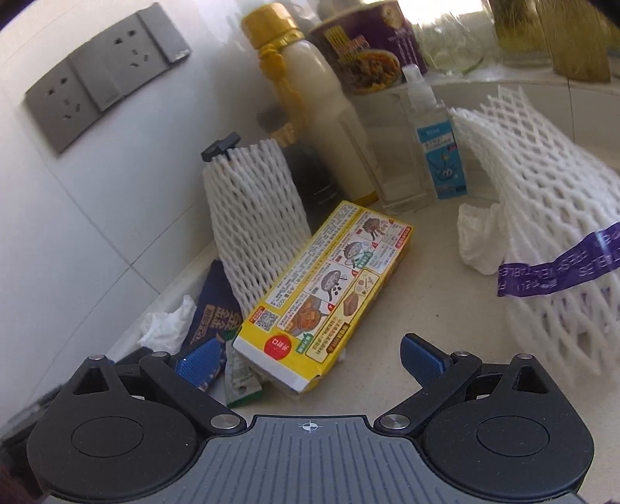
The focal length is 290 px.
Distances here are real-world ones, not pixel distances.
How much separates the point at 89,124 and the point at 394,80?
302 mm

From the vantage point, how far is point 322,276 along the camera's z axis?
20.0 cm

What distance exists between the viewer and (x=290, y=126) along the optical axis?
237mm

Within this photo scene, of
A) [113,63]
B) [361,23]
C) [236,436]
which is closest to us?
[236,436]

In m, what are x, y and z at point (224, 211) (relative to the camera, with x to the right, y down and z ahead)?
(-0.073, -0.045, 0.233)

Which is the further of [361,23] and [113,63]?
[361,23]

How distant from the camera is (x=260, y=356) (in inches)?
6.99

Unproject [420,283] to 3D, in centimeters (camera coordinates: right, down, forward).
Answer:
(8.1, 1.3, 20.7)

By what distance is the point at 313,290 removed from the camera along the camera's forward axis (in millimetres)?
196

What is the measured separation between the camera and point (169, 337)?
0.821ft

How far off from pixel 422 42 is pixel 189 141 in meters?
0.259

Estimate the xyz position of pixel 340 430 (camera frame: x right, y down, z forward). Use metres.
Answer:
(0.006, 0.035, 0.054)

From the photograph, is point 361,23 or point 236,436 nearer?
point 236,436

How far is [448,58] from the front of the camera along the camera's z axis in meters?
0.208

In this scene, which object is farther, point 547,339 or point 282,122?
point 282,122

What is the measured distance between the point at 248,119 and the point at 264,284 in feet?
0.531

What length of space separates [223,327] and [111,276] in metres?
0.121

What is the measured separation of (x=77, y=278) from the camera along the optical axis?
0.209m

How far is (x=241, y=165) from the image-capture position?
222mm

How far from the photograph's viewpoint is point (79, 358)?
0.224 m

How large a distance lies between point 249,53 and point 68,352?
359mm

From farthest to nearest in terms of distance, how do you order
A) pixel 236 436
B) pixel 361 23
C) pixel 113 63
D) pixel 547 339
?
pixel 361 23 → pixel 113 63 → pixel 547 339 → pixel 236 436

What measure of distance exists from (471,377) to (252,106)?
281 mm
